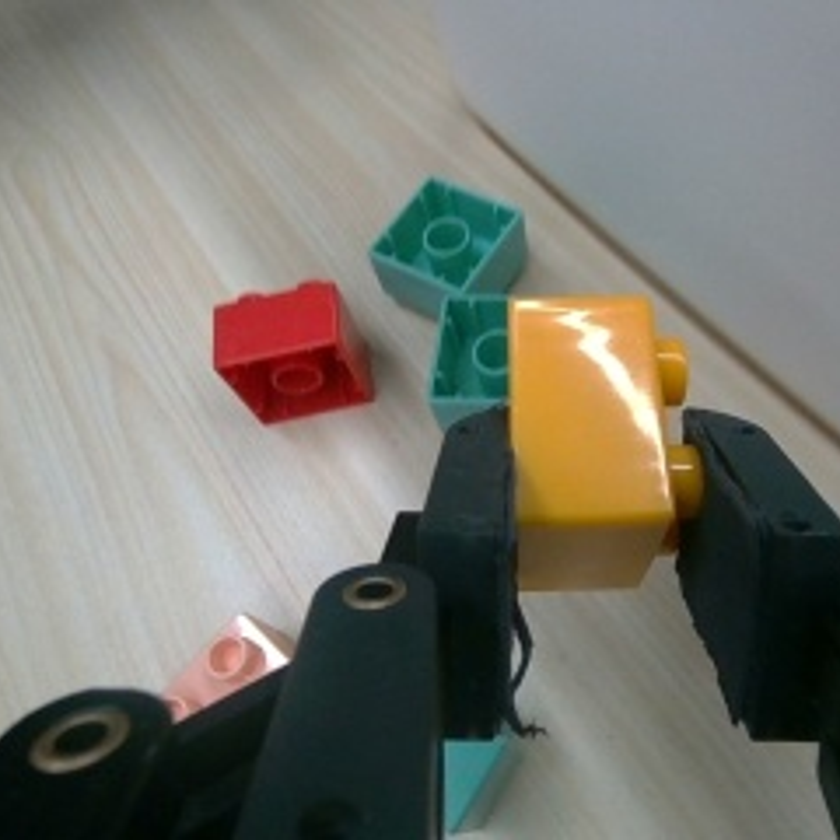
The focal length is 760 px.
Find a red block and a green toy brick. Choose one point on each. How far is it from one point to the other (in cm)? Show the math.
Red block: at (292, 348), depth ≈ 18.3 cm
Green toy brick: at (449, 246), depth ≈ 21.5 cm
Difference across the image ≈ 4.7 cm
Depth difference = 21.5 − 18.3 = 3.2 cm
Straight-line distance = √(difference across the image² + depth difference²) = √(4.7² + 3.2²) = 5.7 cm
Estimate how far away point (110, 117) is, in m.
0.28
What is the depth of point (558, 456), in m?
0.10
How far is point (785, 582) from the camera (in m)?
0.07
